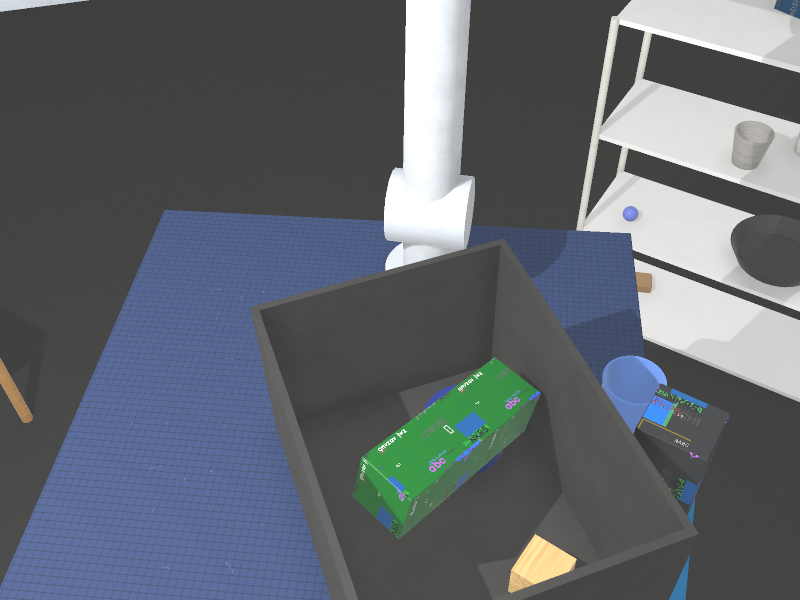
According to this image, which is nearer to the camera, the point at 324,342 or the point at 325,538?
the point at 325,538

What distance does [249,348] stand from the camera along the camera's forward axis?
1193 mm

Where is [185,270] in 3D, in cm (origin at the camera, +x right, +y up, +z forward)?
(-31.9, 4.4, 130.1)

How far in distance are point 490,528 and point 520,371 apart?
0.188 m

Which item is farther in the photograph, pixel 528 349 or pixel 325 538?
pixel 528 349

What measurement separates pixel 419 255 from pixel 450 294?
0.557 ft

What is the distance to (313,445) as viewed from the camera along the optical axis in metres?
1.078

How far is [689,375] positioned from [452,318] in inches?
57.42

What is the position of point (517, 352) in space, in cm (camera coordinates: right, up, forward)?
(14.0, -6.3, 104.5)

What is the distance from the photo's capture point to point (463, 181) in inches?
44.69

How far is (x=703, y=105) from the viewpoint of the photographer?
213.4 cm

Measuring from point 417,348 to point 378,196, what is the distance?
183.0cm

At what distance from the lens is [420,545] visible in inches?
38.68

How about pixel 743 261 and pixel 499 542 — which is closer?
pixel 499 542

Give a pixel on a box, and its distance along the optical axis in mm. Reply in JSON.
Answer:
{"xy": [444, 446], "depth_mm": 904}

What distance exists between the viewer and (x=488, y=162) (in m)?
2.974

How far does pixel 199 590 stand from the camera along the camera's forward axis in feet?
3.136

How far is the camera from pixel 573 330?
120.2 centimetres
